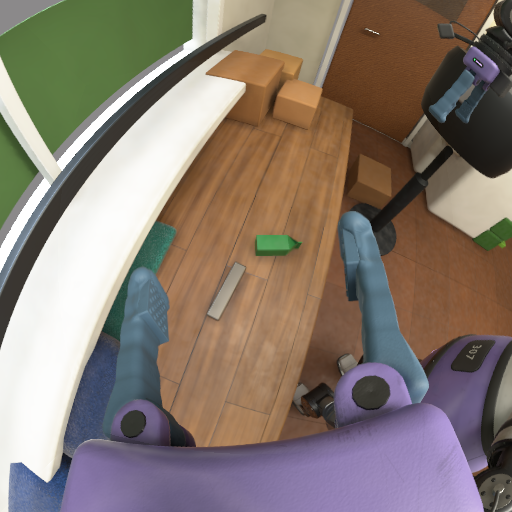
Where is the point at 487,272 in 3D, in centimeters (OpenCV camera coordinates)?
(236.1, 16.8, 180.2)

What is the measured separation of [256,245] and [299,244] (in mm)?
135

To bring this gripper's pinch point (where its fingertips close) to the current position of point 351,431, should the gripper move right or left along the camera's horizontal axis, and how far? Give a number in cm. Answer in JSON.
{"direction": "right", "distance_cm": 2.2}

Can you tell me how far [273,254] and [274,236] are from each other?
0.056 metres

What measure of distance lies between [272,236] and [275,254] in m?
0.058

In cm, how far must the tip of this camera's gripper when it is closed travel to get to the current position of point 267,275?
62.0

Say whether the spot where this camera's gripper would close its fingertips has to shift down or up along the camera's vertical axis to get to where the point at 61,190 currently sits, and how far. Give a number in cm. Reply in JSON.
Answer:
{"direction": "up", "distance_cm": 11.8}

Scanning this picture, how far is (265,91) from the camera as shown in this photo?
836mm

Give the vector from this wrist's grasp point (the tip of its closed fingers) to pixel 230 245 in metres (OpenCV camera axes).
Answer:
(-0.073, -0.035, 0.638)

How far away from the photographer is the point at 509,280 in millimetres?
1832

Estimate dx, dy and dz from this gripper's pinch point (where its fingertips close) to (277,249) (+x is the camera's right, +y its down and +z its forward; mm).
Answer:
(68, -22, 600)

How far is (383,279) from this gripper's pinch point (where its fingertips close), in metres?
0.074

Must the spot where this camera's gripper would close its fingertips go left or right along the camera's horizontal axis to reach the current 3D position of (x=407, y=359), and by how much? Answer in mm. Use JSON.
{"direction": "right", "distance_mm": 45}

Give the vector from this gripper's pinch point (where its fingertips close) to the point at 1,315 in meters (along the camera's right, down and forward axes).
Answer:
(-0.416, 0.096, 0.121)

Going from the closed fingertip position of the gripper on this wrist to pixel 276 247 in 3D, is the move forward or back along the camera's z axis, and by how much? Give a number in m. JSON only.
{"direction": "forward", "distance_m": 0.601}

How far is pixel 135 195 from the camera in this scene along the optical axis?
562 millimetres

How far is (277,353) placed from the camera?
666mm

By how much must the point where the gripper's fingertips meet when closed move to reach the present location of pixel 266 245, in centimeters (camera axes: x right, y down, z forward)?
(3.6, -3.3, 59.9)

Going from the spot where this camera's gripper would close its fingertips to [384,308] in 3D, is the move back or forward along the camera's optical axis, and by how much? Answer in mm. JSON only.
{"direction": "back", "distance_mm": 65}

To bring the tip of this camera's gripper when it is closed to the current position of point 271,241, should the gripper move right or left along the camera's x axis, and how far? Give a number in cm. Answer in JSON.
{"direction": "right", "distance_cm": 5.1}
